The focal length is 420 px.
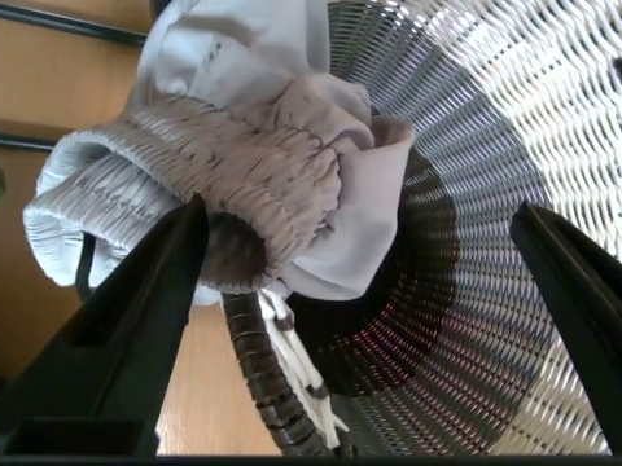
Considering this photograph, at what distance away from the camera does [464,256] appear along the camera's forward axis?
55.9cm

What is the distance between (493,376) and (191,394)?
398 mm

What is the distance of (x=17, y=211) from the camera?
20.64 inches

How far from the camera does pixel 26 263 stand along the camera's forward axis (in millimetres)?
526

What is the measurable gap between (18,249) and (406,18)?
51.2 centimetres

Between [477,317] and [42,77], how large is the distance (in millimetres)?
609

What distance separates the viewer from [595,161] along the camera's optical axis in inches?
13.15

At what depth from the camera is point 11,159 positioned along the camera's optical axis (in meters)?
0.510

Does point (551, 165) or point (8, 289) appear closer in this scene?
point (551, 165)

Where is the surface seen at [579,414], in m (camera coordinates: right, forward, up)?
(0.252, 0.377, -0.171)

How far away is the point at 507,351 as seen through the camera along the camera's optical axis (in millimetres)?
477

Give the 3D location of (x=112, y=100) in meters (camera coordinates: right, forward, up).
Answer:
(-0.245, 0.529, 0.164)

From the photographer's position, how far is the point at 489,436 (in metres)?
0.442

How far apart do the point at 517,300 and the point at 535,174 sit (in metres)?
0.162

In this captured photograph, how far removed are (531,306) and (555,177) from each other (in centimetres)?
15.8

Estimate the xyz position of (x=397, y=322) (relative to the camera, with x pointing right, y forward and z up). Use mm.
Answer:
(133, 639, -138)

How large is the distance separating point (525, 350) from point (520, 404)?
0.059 meters

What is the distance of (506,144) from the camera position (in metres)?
0.415

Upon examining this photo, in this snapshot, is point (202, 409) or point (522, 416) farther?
point (202, 409)

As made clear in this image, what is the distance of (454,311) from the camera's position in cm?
57.2

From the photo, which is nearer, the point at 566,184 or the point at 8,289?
the point at 566,184
